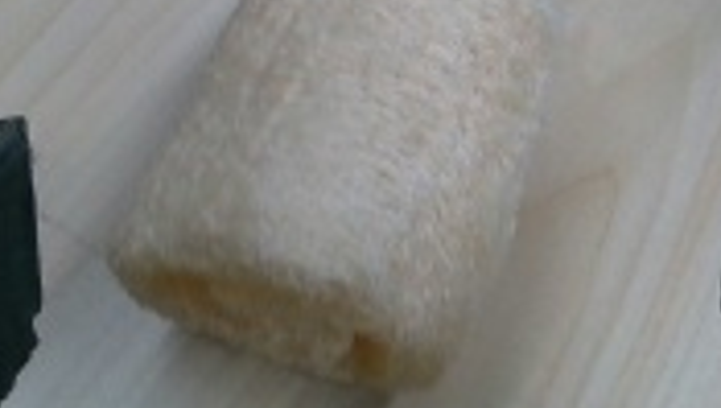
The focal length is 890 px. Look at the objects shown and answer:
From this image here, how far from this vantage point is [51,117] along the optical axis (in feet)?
0.671

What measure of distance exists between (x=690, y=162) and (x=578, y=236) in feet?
0.107

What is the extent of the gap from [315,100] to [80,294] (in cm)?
7.8

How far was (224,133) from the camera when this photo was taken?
0.464ft

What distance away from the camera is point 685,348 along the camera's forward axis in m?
0.187

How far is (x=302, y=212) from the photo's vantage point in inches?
5.13

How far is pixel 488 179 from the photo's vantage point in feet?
0.491

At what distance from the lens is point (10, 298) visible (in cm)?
8.6

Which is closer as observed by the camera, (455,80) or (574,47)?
(455,80)

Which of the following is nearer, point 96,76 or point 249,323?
point 249,323

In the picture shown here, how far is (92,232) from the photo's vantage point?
0.632 ft

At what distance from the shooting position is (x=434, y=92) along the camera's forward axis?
0.146 metres

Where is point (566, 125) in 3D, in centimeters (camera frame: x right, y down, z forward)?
(4.7, -1.8, 20.7)

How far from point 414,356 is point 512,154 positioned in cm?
3.9

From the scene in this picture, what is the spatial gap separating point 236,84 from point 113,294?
64mm

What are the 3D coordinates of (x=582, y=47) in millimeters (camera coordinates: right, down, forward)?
(53, -38, 216)

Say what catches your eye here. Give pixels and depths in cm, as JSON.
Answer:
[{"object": "loofah roll", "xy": [352, 146], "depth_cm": 13.8}]
